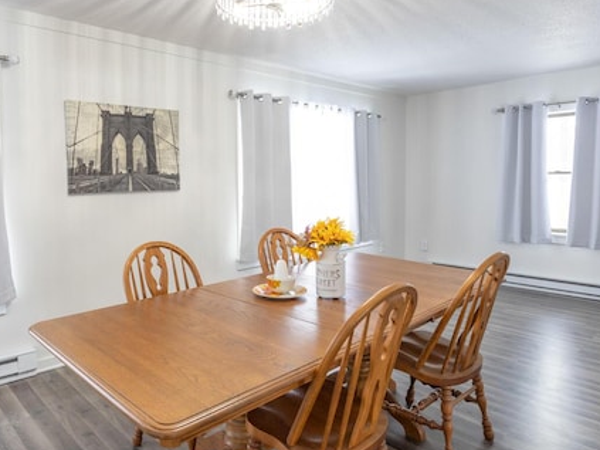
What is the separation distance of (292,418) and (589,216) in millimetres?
4251

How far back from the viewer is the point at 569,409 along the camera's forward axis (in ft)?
8.61

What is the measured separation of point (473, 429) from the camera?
2394mm

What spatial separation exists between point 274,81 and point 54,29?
1993 mm

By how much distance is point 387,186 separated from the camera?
5823mm

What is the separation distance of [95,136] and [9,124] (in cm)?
54

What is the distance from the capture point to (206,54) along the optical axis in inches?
142

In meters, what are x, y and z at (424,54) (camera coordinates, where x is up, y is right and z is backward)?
(1.47, 1.06, -3.91)

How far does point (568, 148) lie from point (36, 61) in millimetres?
4989

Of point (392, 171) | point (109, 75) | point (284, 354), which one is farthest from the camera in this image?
point (392, 171)

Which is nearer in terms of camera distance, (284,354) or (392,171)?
(284,354)

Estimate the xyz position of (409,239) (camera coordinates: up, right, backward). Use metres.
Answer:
(-0.18, 1.43, -6.14)

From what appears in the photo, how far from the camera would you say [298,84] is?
175 inches

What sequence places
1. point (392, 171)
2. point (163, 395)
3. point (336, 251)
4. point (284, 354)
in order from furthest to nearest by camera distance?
point (392, 171) > point (336, 251) > point (284, 354) > point (163, 395)

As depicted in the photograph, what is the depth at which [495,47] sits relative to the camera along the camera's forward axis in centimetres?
375

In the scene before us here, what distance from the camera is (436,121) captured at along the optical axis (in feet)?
19.0

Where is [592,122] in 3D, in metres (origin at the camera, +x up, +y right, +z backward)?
(1.00, 2.79, -4.58)

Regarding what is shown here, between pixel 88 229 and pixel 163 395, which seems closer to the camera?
pixel 163 395

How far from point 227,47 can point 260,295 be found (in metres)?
2.30

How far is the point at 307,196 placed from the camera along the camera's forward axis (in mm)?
4637

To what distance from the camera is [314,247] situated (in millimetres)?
2060

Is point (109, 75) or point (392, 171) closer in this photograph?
point (109, 75)

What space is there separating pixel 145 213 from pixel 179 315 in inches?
67.8
